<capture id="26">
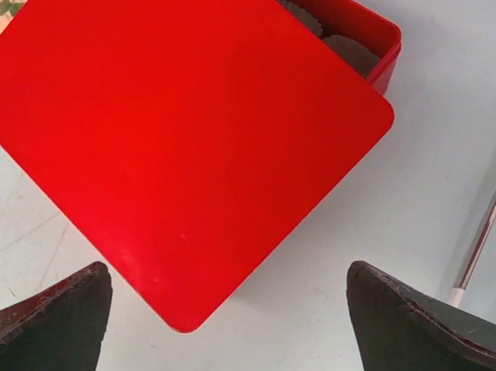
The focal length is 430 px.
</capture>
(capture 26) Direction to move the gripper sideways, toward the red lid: left.
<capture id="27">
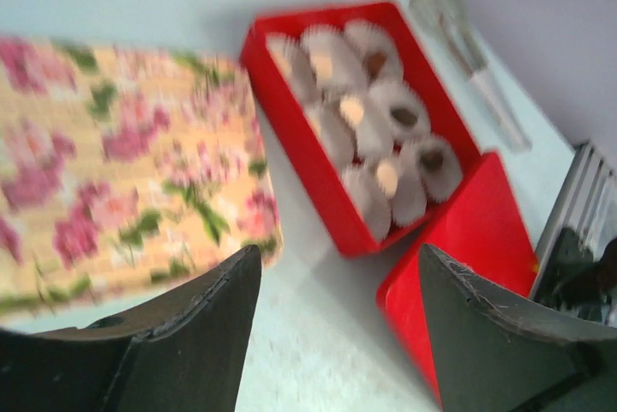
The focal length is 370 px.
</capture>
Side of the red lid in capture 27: right.
